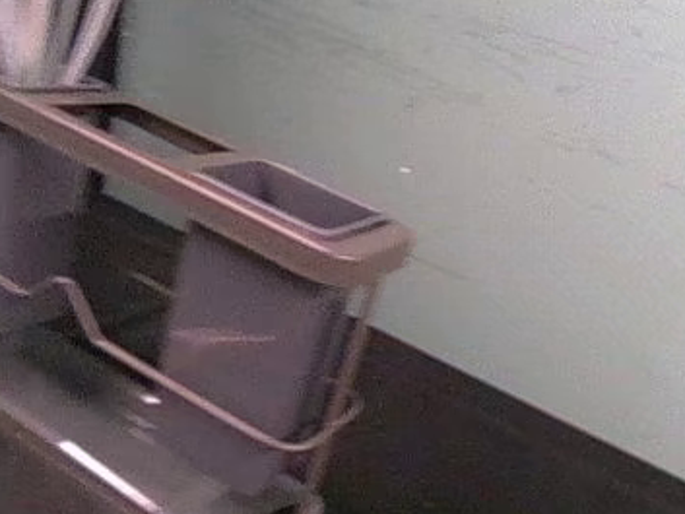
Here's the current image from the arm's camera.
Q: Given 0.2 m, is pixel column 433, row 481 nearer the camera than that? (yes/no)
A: no
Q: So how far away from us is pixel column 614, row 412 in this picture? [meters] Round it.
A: 0.82
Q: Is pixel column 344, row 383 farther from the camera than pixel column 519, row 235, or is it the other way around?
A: pixel column 519, row 235
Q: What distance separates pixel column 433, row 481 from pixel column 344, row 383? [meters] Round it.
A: 0.16
